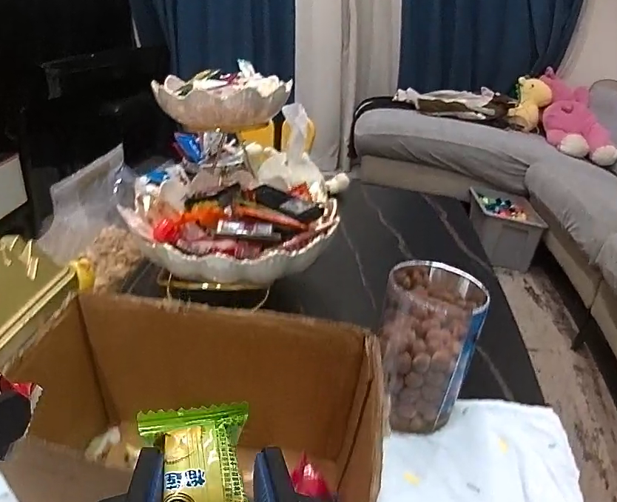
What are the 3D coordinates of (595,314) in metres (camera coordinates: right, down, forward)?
(0.870, 0.136, 1.165)

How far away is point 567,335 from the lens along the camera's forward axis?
4.349 feet

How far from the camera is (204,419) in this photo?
113mm

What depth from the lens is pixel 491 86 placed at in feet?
8.010

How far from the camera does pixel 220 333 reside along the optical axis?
324 millimetres

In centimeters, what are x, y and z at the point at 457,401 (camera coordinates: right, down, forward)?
(17.0, 15.6, 46.6)

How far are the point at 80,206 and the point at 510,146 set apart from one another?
1.769 m

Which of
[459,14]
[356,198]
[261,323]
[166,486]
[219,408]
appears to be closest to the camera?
[166,486]

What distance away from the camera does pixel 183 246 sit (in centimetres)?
52.8

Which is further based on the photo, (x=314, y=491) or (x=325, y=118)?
(x=325, y=118)

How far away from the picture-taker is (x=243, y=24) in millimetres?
2334

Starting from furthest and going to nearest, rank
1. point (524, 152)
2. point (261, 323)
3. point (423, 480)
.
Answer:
point (524, 152), point (423, 480), point (261, 323)

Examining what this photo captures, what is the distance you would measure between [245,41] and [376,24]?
74.4 cm

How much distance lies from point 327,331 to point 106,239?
51.4cm

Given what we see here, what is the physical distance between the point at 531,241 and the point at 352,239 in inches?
44.21

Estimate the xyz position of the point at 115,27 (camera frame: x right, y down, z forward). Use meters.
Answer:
(-1.056, -1.405, 2.343)

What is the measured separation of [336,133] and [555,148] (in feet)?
3.968

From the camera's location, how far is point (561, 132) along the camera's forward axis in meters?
1.996

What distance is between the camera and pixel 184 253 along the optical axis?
53.3 centimetres

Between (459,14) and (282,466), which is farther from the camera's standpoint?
(459,14)

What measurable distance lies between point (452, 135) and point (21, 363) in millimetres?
1864

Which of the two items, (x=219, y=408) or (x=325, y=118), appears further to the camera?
(x=325, y=118)

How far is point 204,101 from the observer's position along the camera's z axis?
553 millimetres
